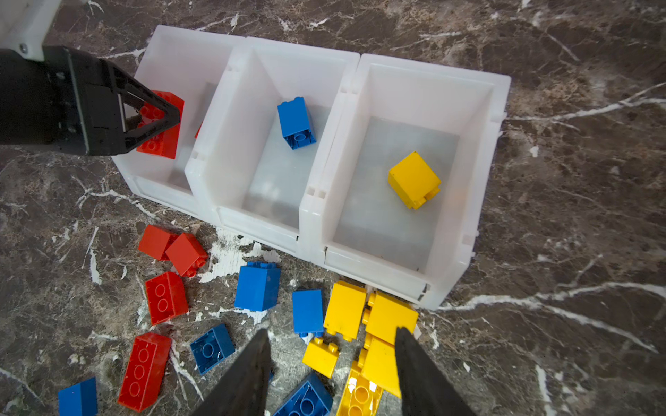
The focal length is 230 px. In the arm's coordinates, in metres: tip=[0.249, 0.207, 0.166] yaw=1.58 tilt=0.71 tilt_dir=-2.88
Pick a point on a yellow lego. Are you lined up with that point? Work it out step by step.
Yellow lego: pixel (320, 358)
Where the gripper would land if it went straight down: (357, 297)
Offset right in the picture: about -0.041 m
Offset up in the picture: about -0.056 m
Picture right, in the arm's axes = (cos(yaw), sin(yaw)) = (cos(1.58), sin(1.58)) = (-0.009, 1.000)
Picture up, in the arm's axes = (-sin(yaw), cos(yaw)) = (-1.000, -0.009)
Move = offset right * picture right + offset up * picture up = -0.041 * (-0.009, 1.000) + (-0.056) * (-1.000, -0.009) = (0.056, -0.040) m
Goal = tip + move = (0.249, 0.207) + (0.056, -0.040) = (0.305, 0.167) m
Length of the move = sqrt(0.056^2 + (-0.040)^2) = 0.069 m
Lined up (within 0.02 m)? 0.069 >= 0.02, so no
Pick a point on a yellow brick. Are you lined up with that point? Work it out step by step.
Yellow brick: pixel (348, 295)
Where the gripper would land if it went straight down: (357, 297)
Offset right in the picture: about -0.009 m
Offset up in the picture: about 0.001 m
Picture right, in the arm's axes = (cos(yaw), sin(yaw)) = (cos(1.58), sin(1.58)) = (-0.009, 1.000)
Picture up, in the arm's axes = (-sin(yaw), cos(yaw)) = (-1.000, -0.009)
Move = offset right * picture right + offset up * picture up = -0.009 * (-0.009, 1.000) + 0.001 * (-1.000, -0.009) = (-0.001, -0.009) m
Goal = tip + move = (0.249, 0.207) + (-0.001, -0.009) = (0.248, 0.198) m
Length of the move = sqrt((-0.001)^2 + (-0.009)^2) = 0.009 m
Lined up (within 0.02 m)? 0.009 < 0.02, so yes
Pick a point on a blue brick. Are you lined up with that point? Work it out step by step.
Blue brick: pixel (211, 347)
Where the gripper would land if it went straight down: (357, 297)
Offset right in the picture: about -0.163 m
Offset up in the picture: about -0.055 m
Picture right, in the arm's axes = (cos(yaw), sin(yaw)) = (cos(1.58), sin(1.58)) = (-0.009, 1.000)
Picture up, in the arm's axes = (-sin(yaw), cos(yaw)) = (-1.000, -0.009)
Move = offset right * picture right + offset up * picture up = -0.163 * (-0.009, 1.000) + (-0.055) * (-1.000, -0.009) = (0.056, -0.163) m
Goal = tip + move = (0.249, 0.207) + (0.056, -0.163) = (0.305, 0.044) m
Length of the move = sqrt(0.056^2 + (-0.163)^2) = 0.172 m
Lined up (within 0.02 m)? 0.172 >= 0.02, so no
